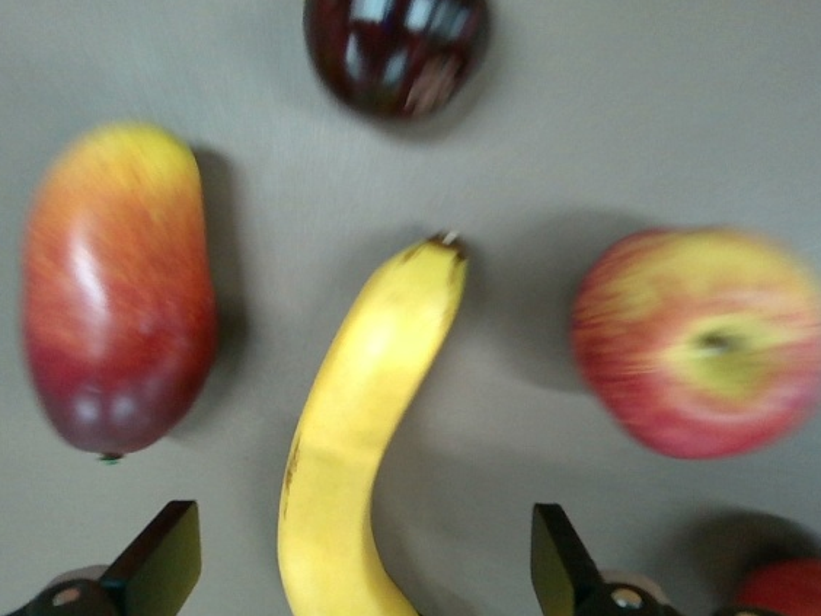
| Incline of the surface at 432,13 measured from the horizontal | 19° |
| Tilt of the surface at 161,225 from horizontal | 48° |
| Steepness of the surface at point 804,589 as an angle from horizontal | 88° |
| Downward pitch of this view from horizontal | 80° |
